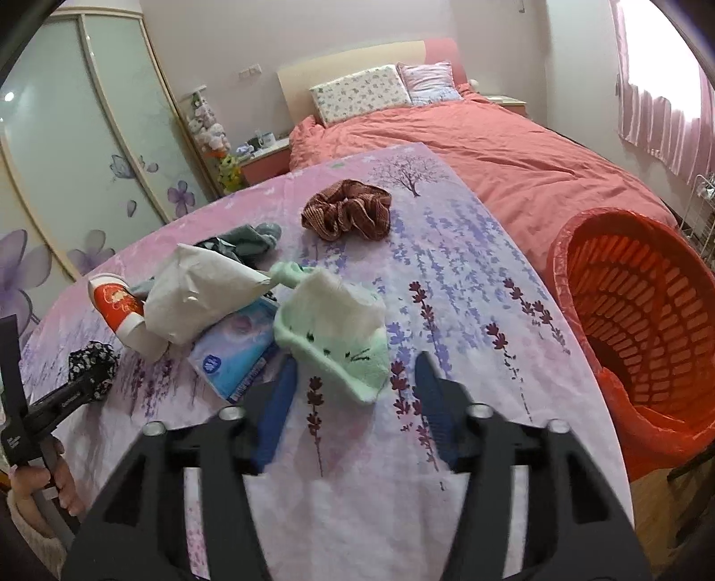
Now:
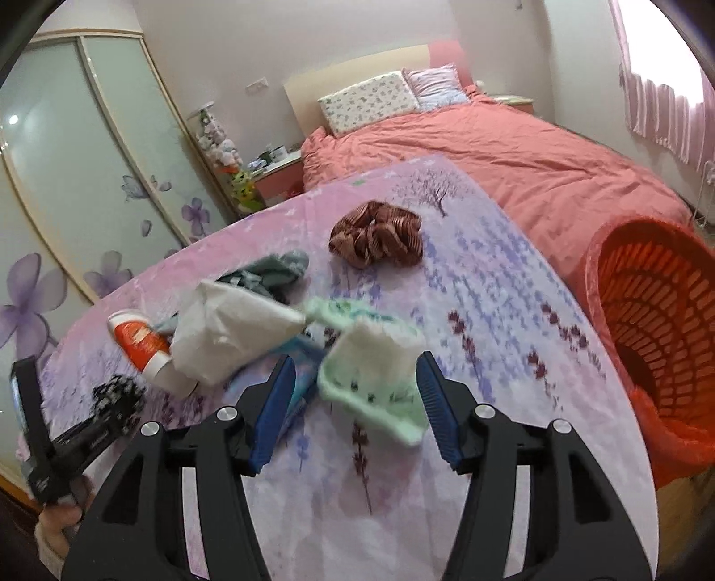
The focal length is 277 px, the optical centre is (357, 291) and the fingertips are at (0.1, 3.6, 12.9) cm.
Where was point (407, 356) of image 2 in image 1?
[364, 316]
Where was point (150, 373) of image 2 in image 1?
[123, 332]
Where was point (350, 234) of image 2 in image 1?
[321, 208]
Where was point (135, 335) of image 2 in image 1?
[112, 296]
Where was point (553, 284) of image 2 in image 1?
[518, 262]
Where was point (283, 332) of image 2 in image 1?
[249, 292]
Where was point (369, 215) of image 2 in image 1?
[342, 192]
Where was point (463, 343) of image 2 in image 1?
[422, 311]
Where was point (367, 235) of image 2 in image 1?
[337, 209]
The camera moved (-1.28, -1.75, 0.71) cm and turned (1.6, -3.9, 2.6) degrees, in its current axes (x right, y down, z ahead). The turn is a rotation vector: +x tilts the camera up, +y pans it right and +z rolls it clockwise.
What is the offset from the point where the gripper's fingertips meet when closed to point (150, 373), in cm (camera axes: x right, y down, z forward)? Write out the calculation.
Match in image 1: (123, 332)
Lens distortion: too large to triangulate
Depth by eye ≈ 16.1 cm
Right of the camera ≈ -15.8 cm
Down from the camera ≈ 6.3 cm
Offset = (right, down, depth) - fingertips = (-15.8, 6.3, 16.1) - (0.1, 3.6, 12.9) = (-15.9, 2.7, 3.2) cm
Is that point where the fingertips would close? no
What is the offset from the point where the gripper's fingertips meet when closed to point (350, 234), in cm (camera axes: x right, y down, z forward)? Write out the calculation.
Match in image 1: (321, 208)
Lens distortion: too large to triangulate
Depth by eye ≈ 23.3 cm
Right of the camera = (x - centre x) × depth / focal length = (350 - 357) × 23.3 / 277 = -0.6 cm
Down from the camera = (y - centre y) × depth / focal length = (234 - 291) × 23.3 / 277 = -4.8 cm
Offset = (right, down, depth) - fingertips = (-0.6, -4.8, 23.3) - (0.1, 3.6, 12.9) = (-0.7, -8.4, 10.4) cm
Is that point where the fingertips would close? no
